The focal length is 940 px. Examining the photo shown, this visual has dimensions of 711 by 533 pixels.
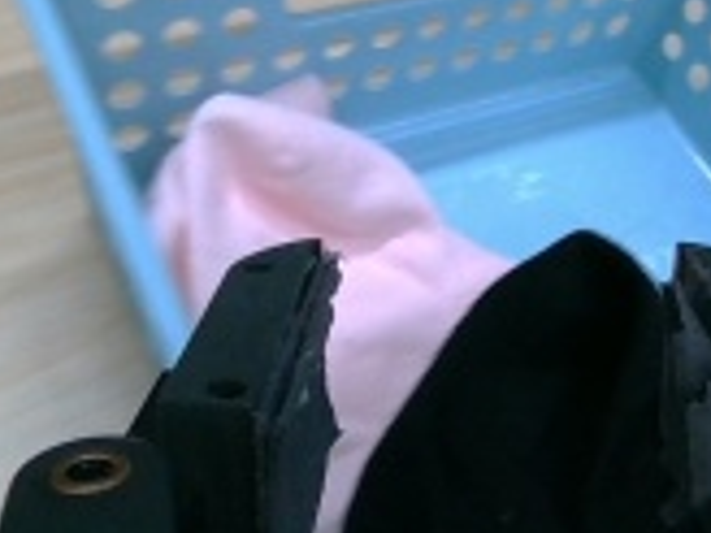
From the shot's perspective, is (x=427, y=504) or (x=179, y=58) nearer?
(x=427, y=504)

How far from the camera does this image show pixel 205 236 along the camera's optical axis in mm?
225

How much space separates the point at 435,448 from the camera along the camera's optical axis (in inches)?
7.41

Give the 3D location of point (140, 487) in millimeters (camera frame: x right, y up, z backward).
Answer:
(-15, -16, -69)

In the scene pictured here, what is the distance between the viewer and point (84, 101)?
179 mm

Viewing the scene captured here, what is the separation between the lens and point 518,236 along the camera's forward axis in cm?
27.9

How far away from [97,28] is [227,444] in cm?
16.9

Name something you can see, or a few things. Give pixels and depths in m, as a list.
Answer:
- black sock (544,422): 0.199 m

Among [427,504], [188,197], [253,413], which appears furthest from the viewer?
[188,197]

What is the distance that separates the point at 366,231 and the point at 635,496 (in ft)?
0.34

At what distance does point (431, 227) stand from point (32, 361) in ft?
0.36

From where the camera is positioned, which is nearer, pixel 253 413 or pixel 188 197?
pixel 253 413

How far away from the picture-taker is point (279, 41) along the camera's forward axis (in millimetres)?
249

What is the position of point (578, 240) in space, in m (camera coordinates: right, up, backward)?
(0.047, 0.005, -0.195)

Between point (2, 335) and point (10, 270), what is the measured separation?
2.0cm

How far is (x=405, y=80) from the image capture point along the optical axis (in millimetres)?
283

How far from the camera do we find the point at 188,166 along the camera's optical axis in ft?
0.75

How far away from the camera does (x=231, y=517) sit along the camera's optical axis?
2.97 inches
